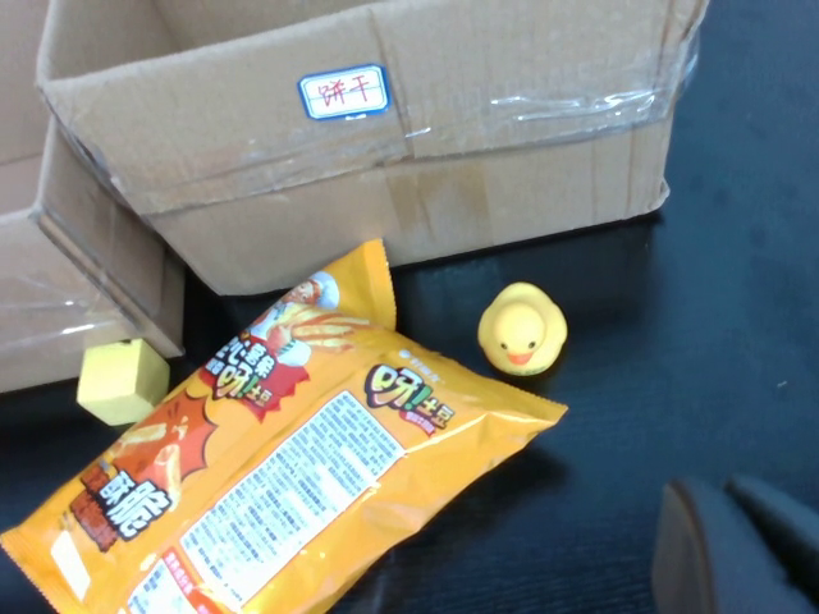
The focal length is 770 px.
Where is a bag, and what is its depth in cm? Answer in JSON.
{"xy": [270, 486], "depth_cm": 35.1}
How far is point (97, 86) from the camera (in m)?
0.334
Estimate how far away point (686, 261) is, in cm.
44.6
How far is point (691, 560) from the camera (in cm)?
10.0
